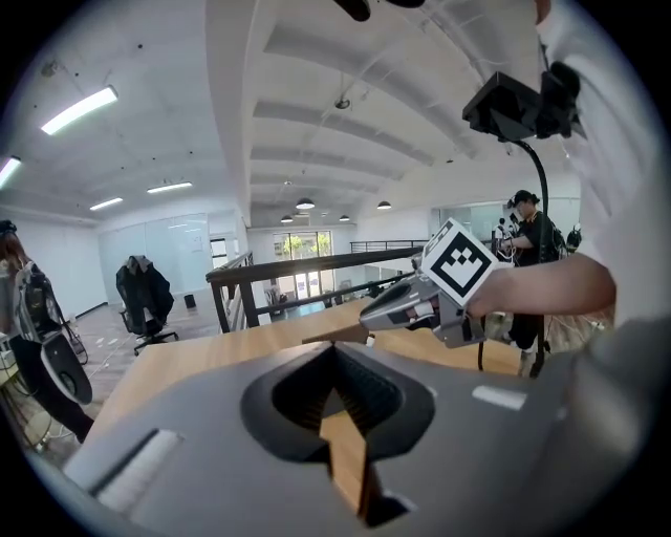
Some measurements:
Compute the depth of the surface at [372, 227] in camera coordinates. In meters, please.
Maybe 6.57 m.
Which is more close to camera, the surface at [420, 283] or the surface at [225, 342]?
The surface at [420, 283] is the nearer one.
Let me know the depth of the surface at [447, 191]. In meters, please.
Depth: 4.14 m.
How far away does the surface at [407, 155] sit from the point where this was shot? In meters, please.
Estimated at 3.57 m.
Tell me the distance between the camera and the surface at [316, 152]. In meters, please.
Depth: 3.63 m.
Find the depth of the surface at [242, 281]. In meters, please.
0.71 m.
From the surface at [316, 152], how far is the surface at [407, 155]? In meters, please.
Estimated: 2.48 m.
